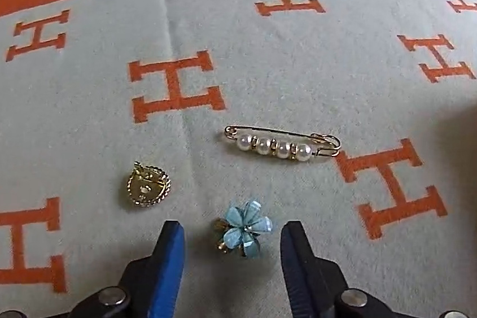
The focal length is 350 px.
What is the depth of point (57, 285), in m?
0.122
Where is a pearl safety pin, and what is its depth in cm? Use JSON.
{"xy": [282, 146], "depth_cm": 15.2}
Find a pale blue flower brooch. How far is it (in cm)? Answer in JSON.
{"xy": [243, 238], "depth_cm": 12.4}
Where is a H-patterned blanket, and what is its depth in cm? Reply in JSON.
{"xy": [94, 112], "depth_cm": 16.8}
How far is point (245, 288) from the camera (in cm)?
12.5
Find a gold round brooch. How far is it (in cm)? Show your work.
Pixel: (146, 186)
Edge pixels: (140, 207), (154, 166)
Apparent span = sqrt((154 - 140)^2 + (207 - 166)^2) = 43 px
Actual span ≈ 1.9 cm
Depth = focal length * actual span / apparent span = 350 * 1.9 / 43 = 15.5 cm
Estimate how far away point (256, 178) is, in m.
0.150
